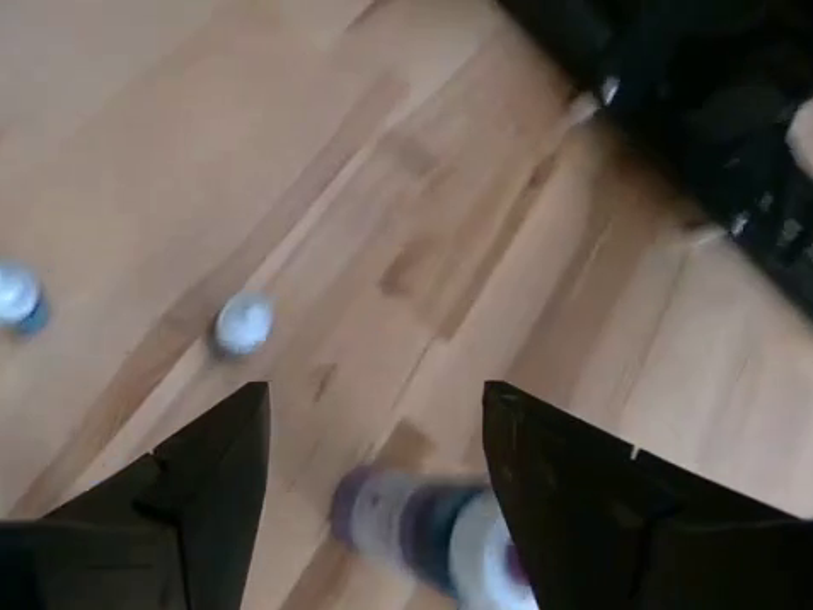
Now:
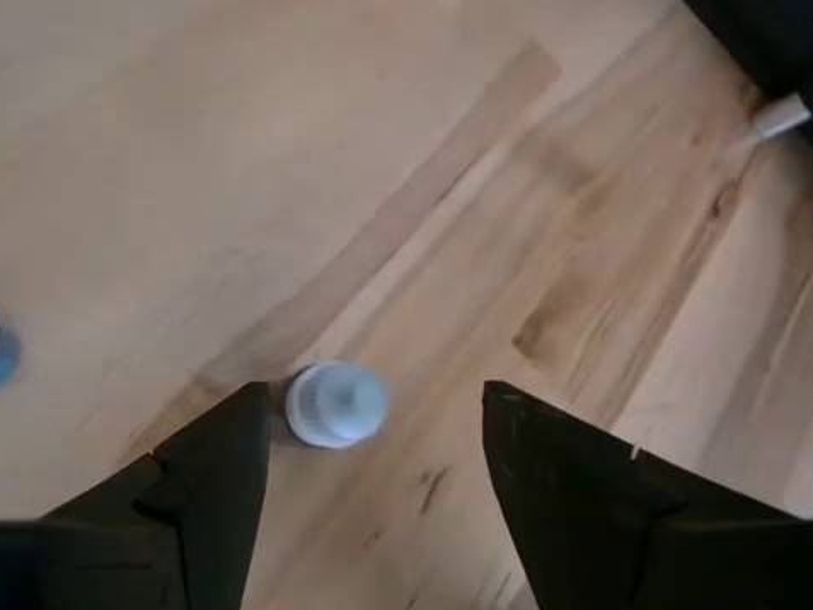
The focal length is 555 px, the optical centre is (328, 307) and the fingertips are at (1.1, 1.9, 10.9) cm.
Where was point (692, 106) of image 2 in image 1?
[516, 103]
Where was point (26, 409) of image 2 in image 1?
[57, 343]
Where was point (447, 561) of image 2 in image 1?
[334, 428]
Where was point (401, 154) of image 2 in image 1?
[293, 158]
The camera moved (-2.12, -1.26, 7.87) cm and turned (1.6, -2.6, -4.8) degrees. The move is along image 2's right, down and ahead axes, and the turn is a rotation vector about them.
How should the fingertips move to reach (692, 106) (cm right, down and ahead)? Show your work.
In image 1: (516, 103)
Lens distortion: small
Corrected for the turn = (516, 103) rotated by (-1.6, 2.6, 4.8) degrees = (559, 135)
Parallax in x = 559 - 692 = -133 px
Pixels from centre = 559 - 328 = 231 px
Depth = (focal length × move right - pixels from centre × move ahead) / parallax = (555 × (-2.12) - 231 × 7.87) / (-133) = (-1176.6 - 1817.97) / (-133) = -2994.57 / (-133) = 22.5 cm
Right of the camera ≈ 14.9 cm
Down from the camera ≈ -8.3 cm
Offset = (right, down, depth) - fingertips = (14.9, -8.3, 22.5) - (1.1, 1.9, 10.9) = (13.8, -10.2, 11.6) cm
Is that point where the fingertips would close? no
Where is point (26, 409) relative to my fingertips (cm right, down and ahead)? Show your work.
In image 1: (57, 343)
Lens distortion: small
Corrected for the turn = (57, 343) rotated by (-1.6, 2.6, 4.8) degrees = (84, 336)
Parallax in y = 336 - 409 = -73 px
Pixels from centre = 336 - 307 = 29 px
Depth = (focal length × move down - pixels from centre × move ahead) / parallax = (555 × (-1.26) - 29 × 7.87) / (-73) = (-699.3 - 228.23) / (-73) = -927.53 / (-73) = 12.7 cm
Right of the camera = (x - centre x) × depth / focal length = (26 - 328) × 12.7 / 555 = -6.9 cm
Down from the camera = (y - centre y) × depth / focal length = (409 - 307) × 12.7 / 555 = 2.3 cm
Offset = (right, down, depth) - fingertips = (-6.9, 2.3, 12.7) - (1.1, 1.9, 10.9) = (-8.0, 0.4, 1.8) cm
Is that point where the fingertips would close? no
